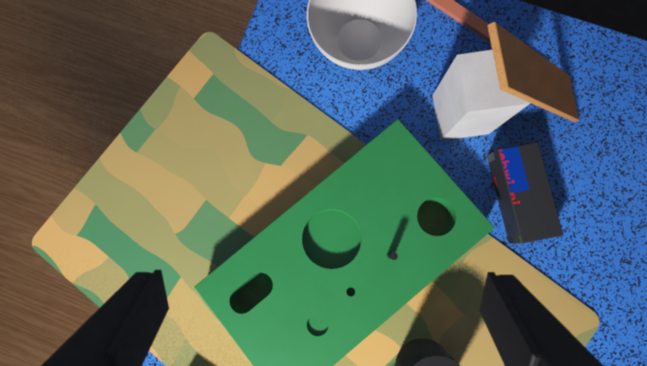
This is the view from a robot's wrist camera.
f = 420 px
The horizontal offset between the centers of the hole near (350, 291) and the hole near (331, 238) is 4 centimeters.
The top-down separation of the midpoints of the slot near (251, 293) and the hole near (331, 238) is 7 centimeters.
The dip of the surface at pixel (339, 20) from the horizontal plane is 50 deg.
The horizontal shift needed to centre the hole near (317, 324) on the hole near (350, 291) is 3 centimeters.
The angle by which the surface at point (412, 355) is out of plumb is 0 deg.
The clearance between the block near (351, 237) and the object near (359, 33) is 4 centimeters.
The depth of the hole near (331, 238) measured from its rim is 1 centimeter.
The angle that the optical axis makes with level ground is 82 deg.
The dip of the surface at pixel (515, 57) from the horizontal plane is 48 deg.
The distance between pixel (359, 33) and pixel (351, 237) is 18 centimeters.
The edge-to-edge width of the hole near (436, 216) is 3 centimeters.
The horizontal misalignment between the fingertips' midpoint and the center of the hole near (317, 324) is 5 centimeters.
